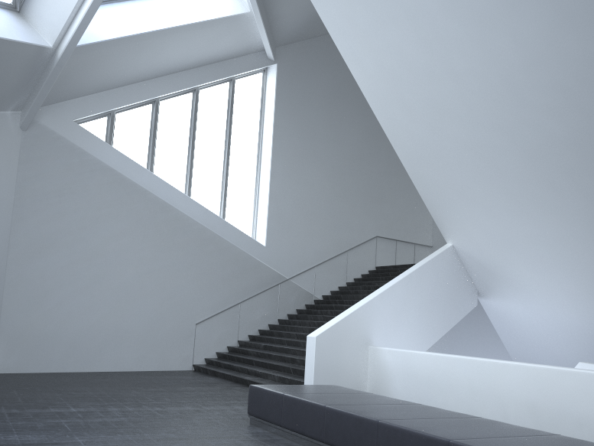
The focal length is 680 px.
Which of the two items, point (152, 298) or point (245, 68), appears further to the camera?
point (245, 68)

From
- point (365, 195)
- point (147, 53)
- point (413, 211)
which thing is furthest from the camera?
point (413, 211)

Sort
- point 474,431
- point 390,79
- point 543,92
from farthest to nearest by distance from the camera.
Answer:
point 390,79 → point 543,92 → point 474,431

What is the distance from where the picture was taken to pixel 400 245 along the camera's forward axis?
25.4m

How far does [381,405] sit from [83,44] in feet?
35.8

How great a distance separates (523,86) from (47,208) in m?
11.3

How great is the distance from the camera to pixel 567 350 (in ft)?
56.1

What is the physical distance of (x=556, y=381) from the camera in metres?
9.74

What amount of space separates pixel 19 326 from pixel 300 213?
935 centimetres

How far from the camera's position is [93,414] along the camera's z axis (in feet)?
33.6

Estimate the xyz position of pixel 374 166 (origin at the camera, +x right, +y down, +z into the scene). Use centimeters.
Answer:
(281, -206, 2460)

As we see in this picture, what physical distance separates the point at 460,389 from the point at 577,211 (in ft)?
12.5

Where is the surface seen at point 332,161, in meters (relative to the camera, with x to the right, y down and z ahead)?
(1.23, -2.11, 23.14)

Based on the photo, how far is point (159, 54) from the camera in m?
17.6

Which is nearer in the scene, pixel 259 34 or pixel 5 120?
pixel 5 120

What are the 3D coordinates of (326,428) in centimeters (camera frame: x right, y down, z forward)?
(35, 244, 805)

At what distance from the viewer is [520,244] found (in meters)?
14.6

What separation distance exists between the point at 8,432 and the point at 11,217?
327 inches

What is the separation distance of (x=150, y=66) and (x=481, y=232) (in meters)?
9.46

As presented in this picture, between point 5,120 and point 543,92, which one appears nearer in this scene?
point 543,92

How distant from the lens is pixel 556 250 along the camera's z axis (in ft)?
44.7

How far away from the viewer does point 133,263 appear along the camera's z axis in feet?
58.3

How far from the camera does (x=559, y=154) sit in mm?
11121
